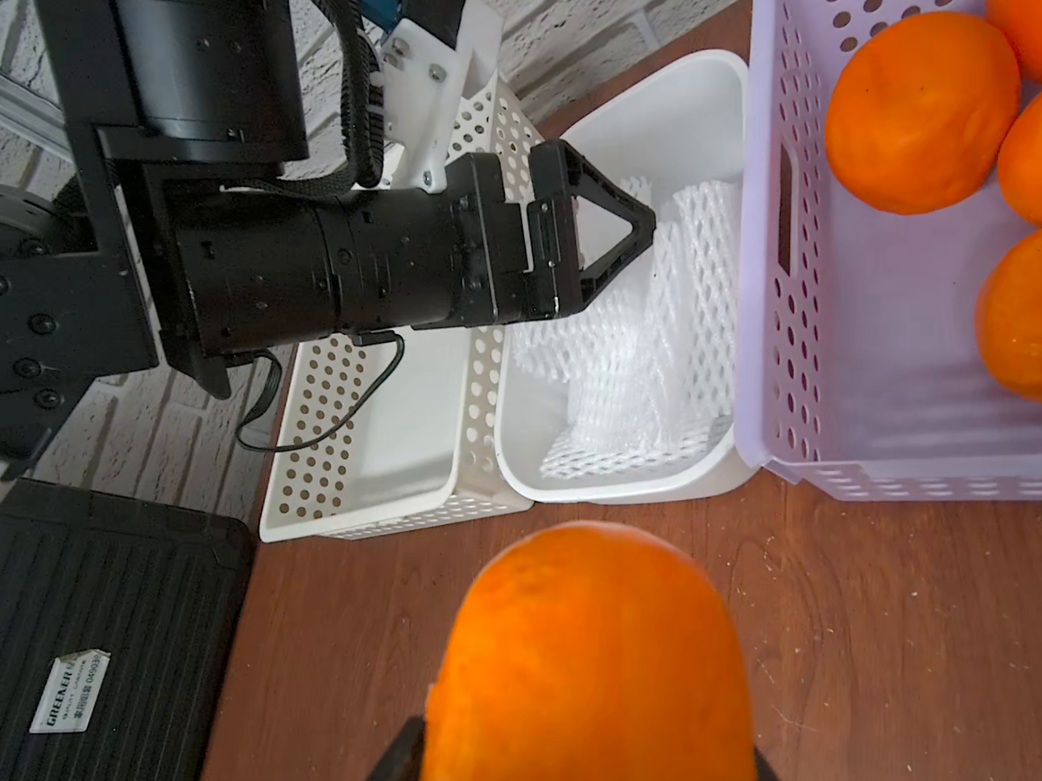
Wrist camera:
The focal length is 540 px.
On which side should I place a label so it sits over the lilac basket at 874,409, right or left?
Right.
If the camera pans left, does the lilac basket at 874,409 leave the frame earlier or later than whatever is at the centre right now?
Earlier.
